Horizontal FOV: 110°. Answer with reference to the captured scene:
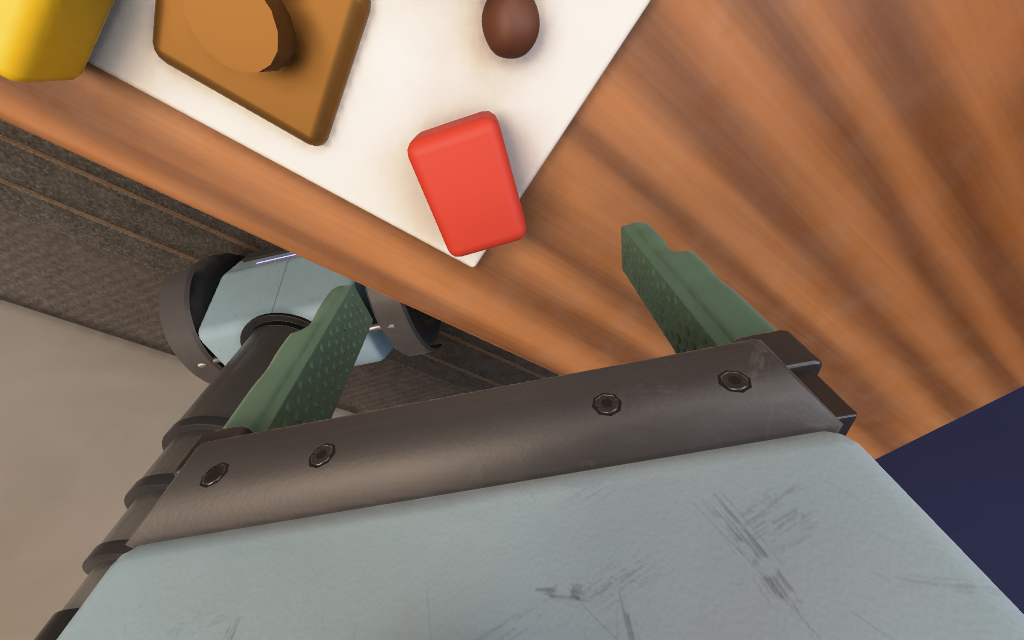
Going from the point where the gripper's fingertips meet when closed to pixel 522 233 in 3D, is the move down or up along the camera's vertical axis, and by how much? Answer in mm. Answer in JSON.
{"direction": "up", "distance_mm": 37}

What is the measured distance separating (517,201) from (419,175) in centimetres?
5.9

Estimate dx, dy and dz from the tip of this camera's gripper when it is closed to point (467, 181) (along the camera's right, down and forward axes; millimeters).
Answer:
(-16, -62, 57)

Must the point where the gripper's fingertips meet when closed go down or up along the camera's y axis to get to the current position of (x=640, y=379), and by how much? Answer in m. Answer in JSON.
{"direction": "down", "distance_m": 0.029}

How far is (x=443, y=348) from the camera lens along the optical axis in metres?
1.267

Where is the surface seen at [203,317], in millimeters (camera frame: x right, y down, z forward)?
(-695, -6, 808)

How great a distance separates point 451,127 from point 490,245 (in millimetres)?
71

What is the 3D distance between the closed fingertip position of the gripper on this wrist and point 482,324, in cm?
18.2

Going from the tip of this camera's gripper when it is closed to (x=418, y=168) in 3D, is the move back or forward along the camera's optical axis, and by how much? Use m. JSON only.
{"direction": "forward", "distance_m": 0.052}

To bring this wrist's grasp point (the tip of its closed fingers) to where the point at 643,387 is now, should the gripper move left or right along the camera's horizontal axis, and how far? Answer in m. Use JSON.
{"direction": "right", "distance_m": 0.032}

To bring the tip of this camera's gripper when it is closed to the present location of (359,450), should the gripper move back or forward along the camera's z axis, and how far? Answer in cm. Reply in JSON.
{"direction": "back", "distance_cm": 8.9}

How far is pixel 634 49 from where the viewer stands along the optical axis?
0.215 meters

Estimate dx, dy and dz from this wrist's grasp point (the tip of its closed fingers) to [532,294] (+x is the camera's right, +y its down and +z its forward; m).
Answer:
(0.028, -0.004, 0.163)

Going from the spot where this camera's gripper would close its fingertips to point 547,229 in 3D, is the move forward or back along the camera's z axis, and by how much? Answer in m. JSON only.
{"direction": "forward", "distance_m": 0.128}

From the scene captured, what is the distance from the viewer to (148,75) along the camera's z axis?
20.3 cm

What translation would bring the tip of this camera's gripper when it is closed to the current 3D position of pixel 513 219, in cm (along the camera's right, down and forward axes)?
(1.1, -4.4, 7.3)

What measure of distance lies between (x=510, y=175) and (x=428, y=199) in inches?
2.01

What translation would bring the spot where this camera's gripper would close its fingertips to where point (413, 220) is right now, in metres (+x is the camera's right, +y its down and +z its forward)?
(-0.062, -0.054, 0.110)

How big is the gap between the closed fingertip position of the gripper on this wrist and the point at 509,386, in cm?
9.0

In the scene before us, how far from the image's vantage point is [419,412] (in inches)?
2.63
